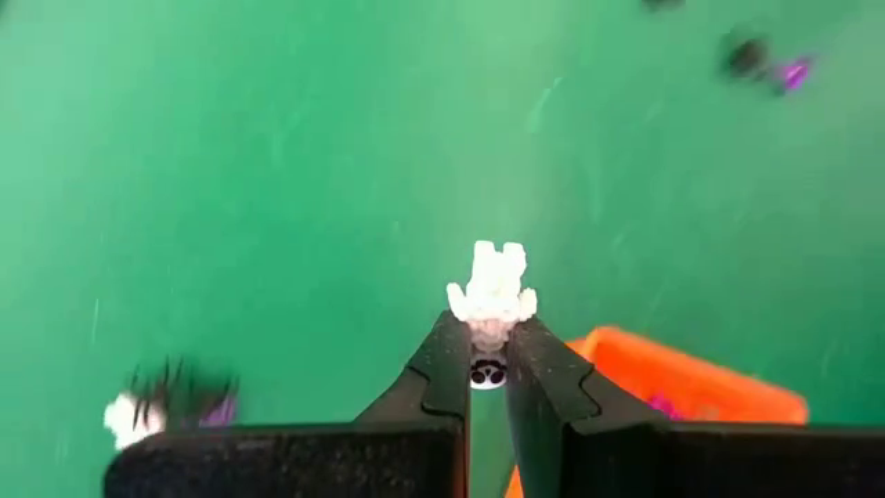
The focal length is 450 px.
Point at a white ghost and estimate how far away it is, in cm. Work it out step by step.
Pixel: (495, 305)
Opposite edges: (449, 306), (520, 287)
Span in the image = √((520 - 449)² + (306 - 287)²) = 73 px
Physical span ≈ 1.7 cm
Distance = focal length × physical span / span in the image = 450 × 1.7 / 73 = 10.5 cm
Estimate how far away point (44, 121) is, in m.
0.206
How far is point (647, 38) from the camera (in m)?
0.259
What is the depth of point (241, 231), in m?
0.218
